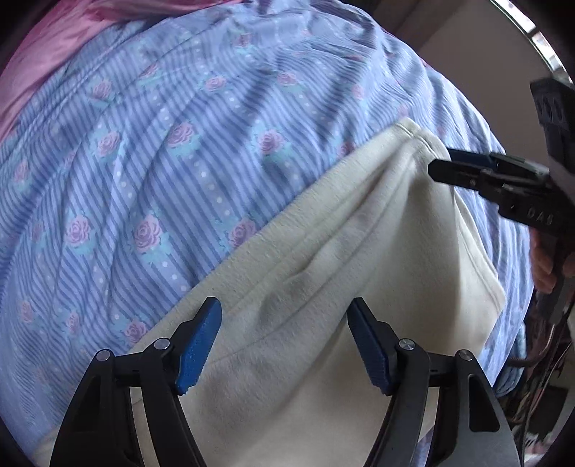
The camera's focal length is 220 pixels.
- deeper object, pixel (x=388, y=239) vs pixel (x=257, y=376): Pixel (x=388, y=239)
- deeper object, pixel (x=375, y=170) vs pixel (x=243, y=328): Pixel (x=375, y=170)
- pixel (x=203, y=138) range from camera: 13.4 centimeters
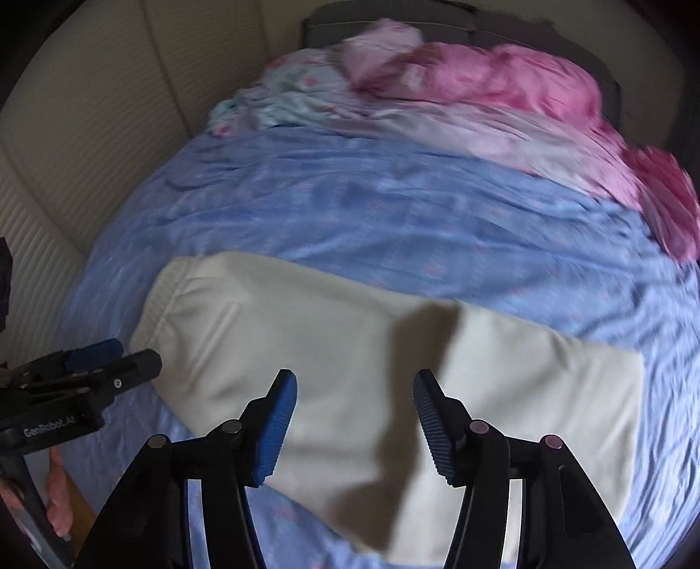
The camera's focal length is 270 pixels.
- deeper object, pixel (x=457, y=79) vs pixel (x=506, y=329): Pixel (x=457, y=79)
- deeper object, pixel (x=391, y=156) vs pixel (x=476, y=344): Pixel (x=391, y=156)
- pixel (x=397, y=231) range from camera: 33.8 centimeters
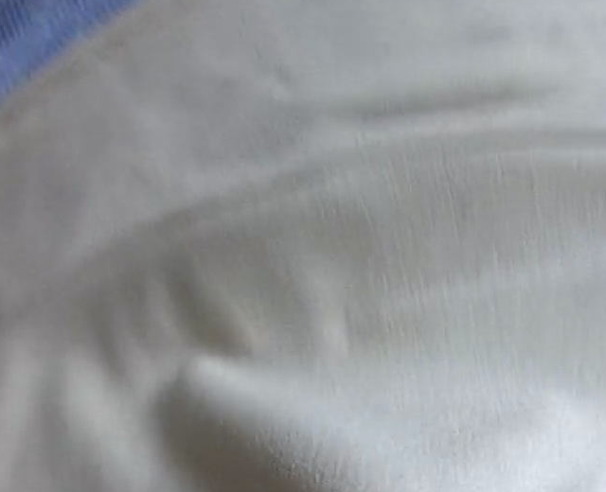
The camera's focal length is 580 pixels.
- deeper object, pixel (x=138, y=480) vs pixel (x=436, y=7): Pixel (x=436, y=7)
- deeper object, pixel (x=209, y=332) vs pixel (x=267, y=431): Pixel (x=209, y=332)
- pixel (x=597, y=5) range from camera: 26.7 centimeters
